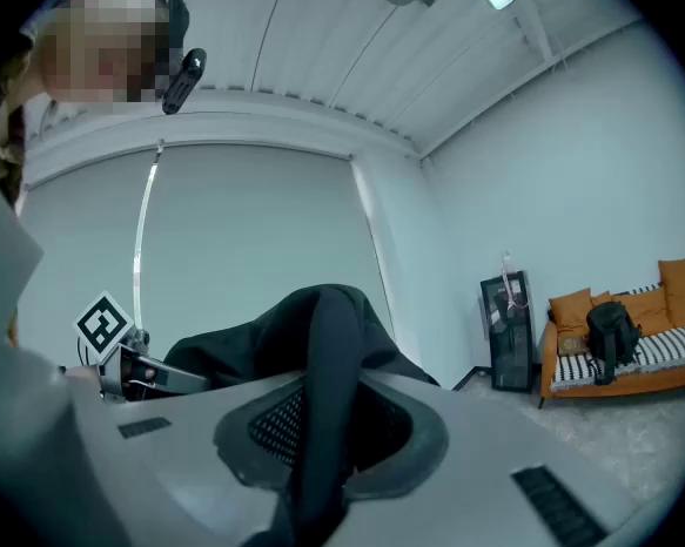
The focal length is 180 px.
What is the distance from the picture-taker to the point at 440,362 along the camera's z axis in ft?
4.296

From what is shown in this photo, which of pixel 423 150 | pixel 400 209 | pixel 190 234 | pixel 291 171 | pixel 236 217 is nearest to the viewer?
pixel 190 234

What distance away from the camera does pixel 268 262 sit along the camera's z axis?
1039mm

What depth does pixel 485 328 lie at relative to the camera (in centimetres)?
152.5

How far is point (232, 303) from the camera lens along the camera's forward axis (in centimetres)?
88.6

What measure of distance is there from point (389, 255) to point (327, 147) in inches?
45.38

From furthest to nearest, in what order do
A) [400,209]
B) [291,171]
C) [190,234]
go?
[400,209]
[291,171]
[190,234]

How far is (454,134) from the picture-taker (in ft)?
5.134

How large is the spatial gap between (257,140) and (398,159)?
146.2cm

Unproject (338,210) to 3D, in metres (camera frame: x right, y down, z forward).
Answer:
(-0.028, -0.514, 1.403)

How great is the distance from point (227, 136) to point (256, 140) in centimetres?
23.3

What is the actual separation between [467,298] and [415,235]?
3.144 ft

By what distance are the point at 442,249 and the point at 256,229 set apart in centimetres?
169.9

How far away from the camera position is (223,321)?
842 millimetres

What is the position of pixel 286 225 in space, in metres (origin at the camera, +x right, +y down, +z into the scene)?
(-0.382, -0.324, 1.150)

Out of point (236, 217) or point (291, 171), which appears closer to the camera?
point (236, 217)

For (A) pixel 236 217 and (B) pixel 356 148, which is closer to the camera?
(A) pixel 236 217

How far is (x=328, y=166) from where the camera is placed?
1470 millimetres

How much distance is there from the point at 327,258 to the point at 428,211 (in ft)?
4.146

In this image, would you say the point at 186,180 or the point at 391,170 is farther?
the point at 391,170

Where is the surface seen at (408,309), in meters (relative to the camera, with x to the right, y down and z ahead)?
(0.498, 0.270, 1.283)

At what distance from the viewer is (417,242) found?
4.903 feet

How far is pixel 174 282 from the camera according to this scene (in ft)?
2.453
